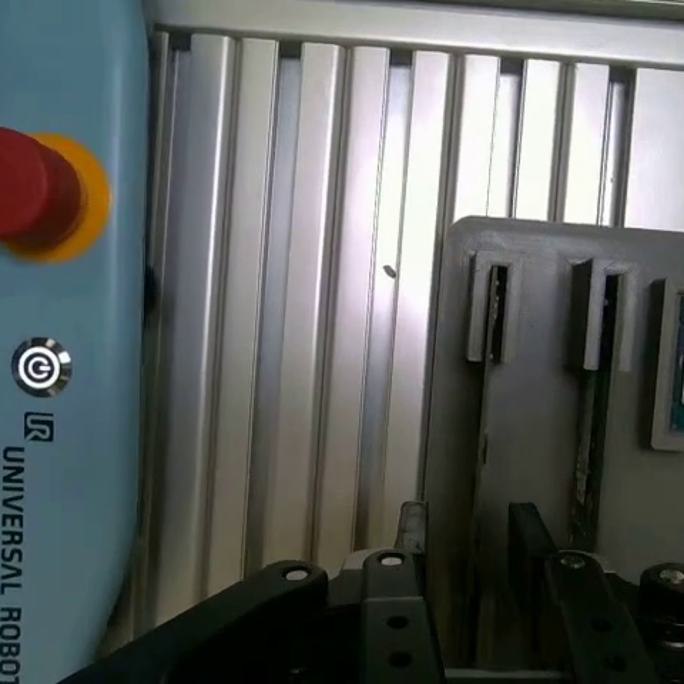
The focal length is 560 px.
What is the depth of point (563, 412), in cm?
19.8
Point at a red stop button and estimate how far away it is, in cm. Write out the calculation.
Location: (24, 188)
Edge pixels: (25, 134), (25, 244)
Apparent span = 244 - 134 = 110 px
True span ≈ 2.8 cm
Depth = focal length * true span / apparent span = 560 * 2.8 / 110 = 14.3 cm
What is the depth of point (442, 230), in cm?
20.5
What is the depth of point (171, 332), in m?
0.205
